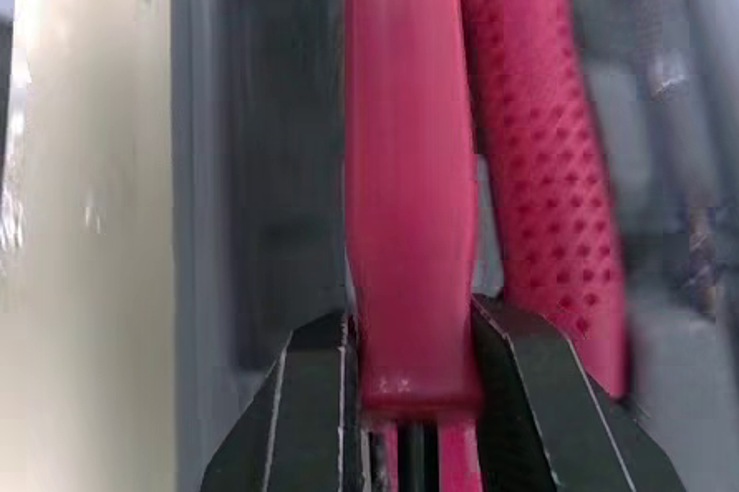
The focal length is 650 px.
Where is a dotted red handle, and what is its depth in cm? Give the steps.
Location: (542, 189)
Edges: (487, 166), (600, 148)
Size in pixels = √((600 - 487)² + (166 - 148)²) = 114 px
Physical size ≈ 2.2 cm
Distance from the camera = focal length × physical size / size in pixels = 650 × 2.2 / 114 = 12.5 cm
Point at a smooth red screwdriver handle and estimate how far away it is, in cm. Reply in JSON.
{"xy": [408, 219], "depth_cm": 9.1}
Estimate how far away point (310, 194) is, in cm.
12.3
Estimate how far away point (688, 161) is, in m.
0.126
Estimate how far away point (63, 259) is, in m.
0.139
